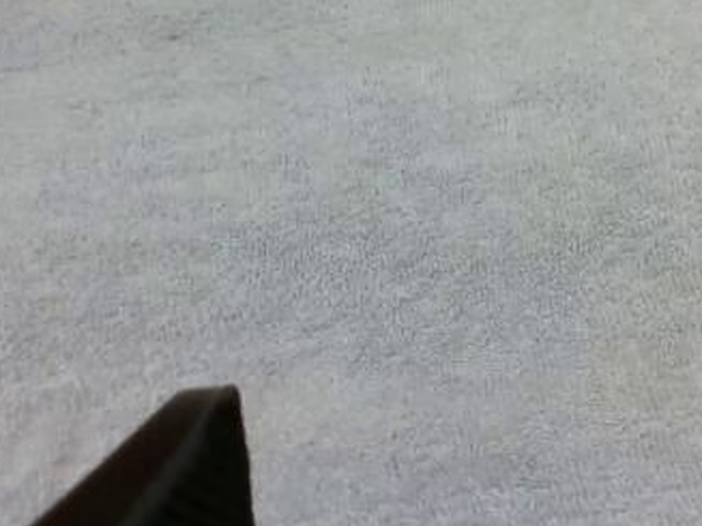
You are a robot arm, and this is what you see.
1. Estimate the camera's range to the surface at column 481, row 228.
43.7 centimetres.
2. Estimate the camera's range to the surface at column 546, row 18.
50.4 centimetres.
3. Estimate the camera's range to the surface at column 432, row 144.
47.0 centimetres.
